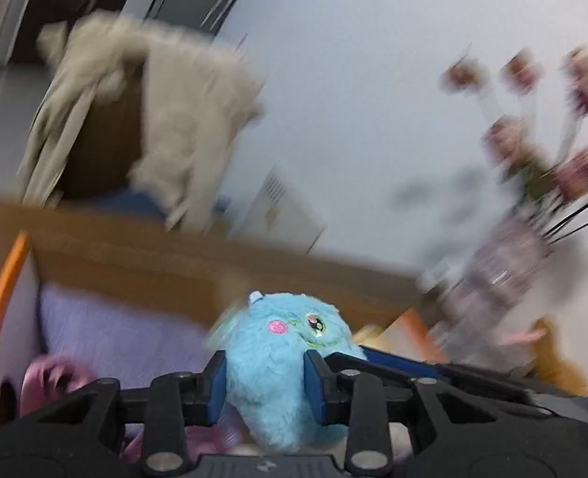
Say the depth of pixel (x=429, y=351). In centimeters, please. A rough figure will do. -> Around 29cm.
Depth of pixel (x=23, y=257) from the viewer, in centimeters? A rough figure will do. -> Around 15cm.
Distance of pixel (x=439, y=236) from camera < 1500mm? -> Yep.
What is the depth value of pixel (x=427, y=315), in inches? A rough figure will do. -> Around 21in.
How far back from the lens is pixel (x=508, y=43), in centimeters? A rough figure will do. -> Around 68cm.
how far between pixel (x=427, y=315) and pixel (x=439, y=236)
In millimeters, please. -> Around 317mm.
